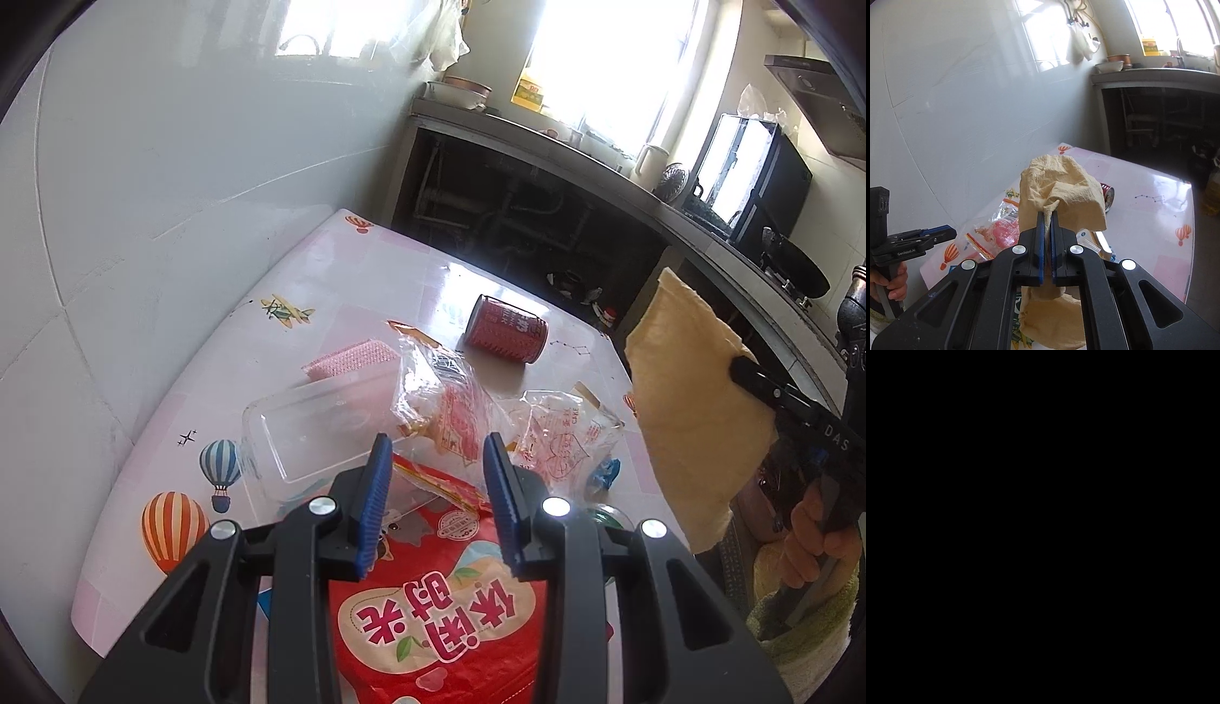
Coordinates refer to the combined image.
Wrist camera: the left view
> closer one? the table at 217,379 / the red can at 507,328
the table
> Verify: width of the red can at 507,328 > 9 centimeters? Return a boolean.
false
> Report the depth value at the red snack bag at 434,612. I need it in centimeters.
13.8 centimeters
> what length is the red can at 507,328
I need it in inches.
3.8 inches
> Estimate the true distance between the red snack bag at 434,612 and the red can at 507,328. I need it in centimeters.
30.8 centimeters
